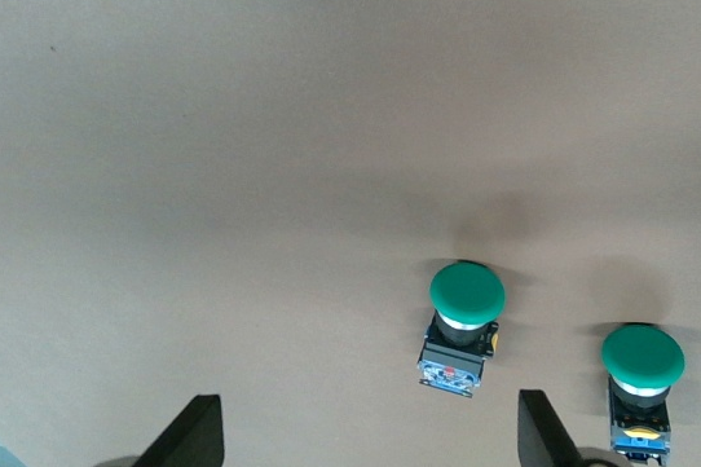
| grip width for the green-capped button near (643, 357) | 3.8 cm. |
